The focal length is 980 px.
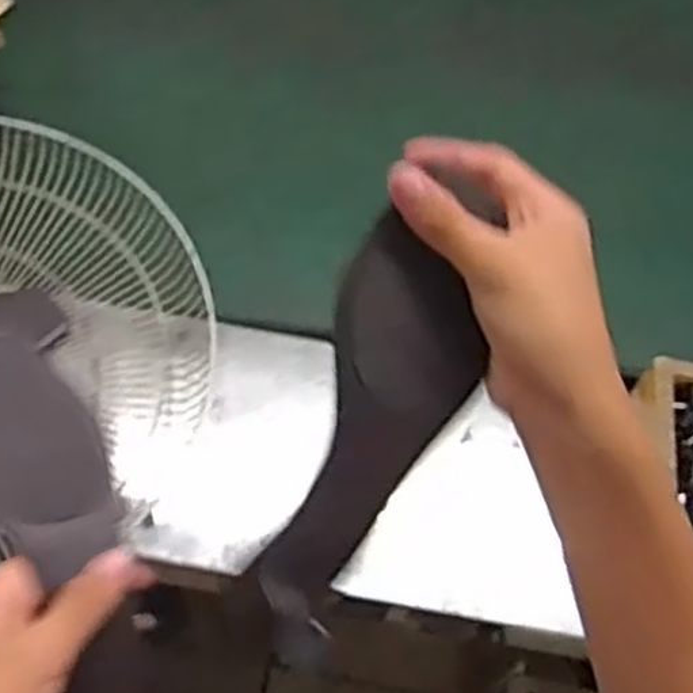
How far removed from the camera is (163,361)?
2.476 ft

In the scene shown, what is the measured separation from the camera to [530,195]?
455mm

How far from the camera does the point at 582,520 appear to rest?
43.7 centimetres

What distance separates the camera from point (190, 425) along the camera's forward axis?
0.743 metres

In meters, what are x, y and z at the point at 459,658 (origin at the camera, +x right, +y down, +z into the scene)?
(0.147, 0.409, 1.352)

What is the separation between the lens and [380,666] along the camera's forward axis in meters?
1.378

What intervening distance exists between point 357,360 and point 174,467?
323mm

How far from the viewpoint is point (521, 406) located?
44.1cm

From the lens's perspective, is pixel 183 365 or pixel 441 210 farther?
pixel 183 365

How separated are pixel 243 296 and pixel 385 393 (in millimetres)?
374

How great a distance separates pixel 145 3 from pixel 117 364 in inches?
18.75

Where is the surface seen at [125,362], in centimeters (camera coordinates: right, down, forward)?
(-17.1, 1.2, 75.1)

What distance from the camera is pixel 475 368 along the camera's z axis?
460 millimetres

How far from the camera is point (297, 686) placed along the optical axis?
139.1 centimetres

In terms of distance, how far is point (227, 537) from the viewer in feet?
2.276

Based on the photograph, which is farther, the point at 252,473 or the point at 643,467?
the point at 252,473

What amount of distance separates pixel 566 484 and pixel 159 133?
62.2 cm

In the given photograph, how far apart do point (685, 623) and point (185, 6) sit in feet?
2.754

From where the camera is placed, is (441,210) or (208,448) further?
(208,448)

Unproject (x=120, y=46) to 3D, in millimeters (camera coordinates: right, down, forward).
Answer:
(-237, -313, 989)

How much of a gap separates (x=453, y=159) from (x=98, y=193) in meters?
0.411
